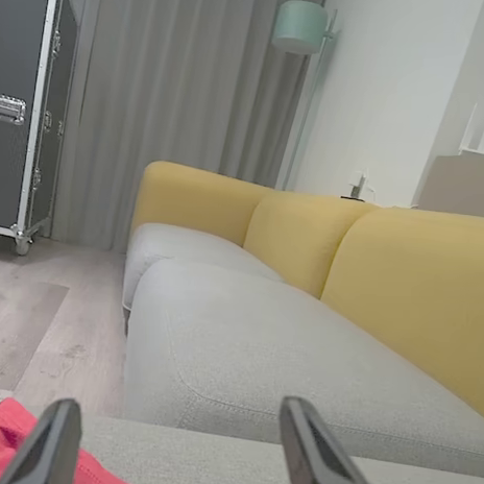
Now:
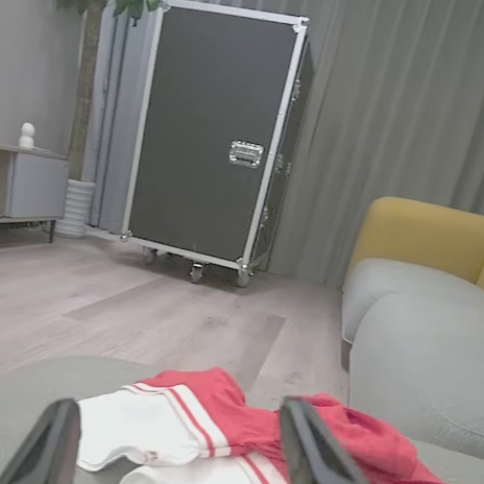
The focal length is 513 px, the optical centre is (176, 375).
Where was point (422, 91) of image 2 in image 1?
[186, 56]
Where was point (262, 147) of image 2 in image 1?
[25, 102]
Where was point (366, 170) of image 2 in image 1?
[140, 133]
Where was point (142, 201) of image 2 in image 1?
out of view
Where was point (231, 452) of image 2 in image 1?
out of view
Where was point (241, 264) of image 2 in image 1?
[16, 231]
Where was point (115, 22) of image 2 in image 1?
out of view
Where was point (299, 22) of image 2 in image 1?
out of view
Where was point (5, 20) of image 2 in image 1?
out of view
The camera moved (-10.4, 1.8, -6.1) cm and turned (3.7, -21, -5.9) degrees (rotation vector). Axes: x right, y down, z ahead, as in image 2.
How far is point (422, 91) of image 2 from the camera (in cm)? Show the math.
Match in image 1: (186, 56)
Lens distortion: too large to triangulate
Depth ≈ 313.3 cm
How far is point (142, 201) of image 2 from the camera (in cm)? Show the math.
Match in image 1: out of view, so can't triangulate
Depth ≈ 270.2 cm
